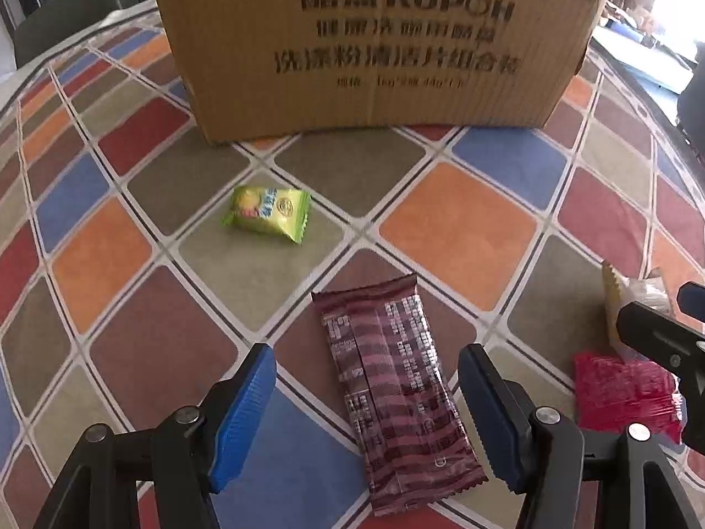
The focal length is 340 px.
For a two-finger grasp, how wide is the striped bar?
Answer:
0.040 metres
please estimate depth for the striped bar
Answer:
0.121 metres
